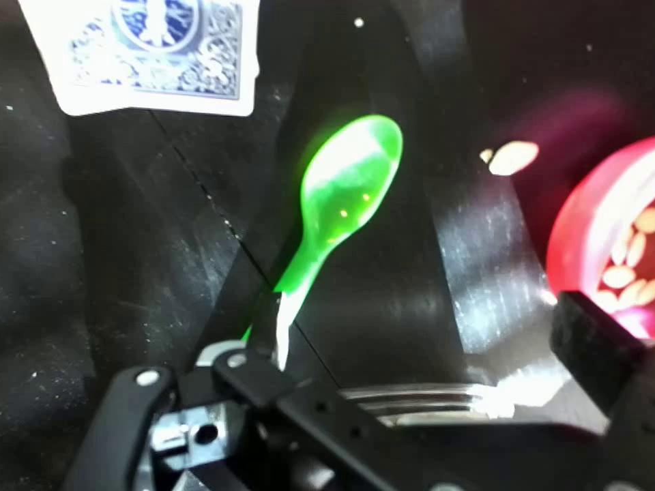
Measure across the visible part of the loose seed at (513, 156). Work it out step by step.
Physical size ~ 2.3 cm
Opposite edges: (489, 170), (536, 144)
Size in the image = sqrt((536 - 489)**2 + (170 - 144)**2) = 54 px
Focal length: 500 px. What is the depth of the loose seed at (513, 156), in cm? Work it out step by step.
Distance from the camera = focal length * physical size / size in the image = 500 * 2.3 / 54 = 21.3 cm
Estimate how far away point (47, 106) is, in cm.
16.4
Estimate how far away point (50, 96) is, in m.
0.163
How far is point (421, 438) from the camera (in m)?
0.085
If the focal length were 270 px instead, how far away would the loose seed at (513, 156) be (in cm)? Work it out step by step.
Distance from the camera = focal length * physical size / size in the image = 270 * 2.3 / 54 = 11.5 cm
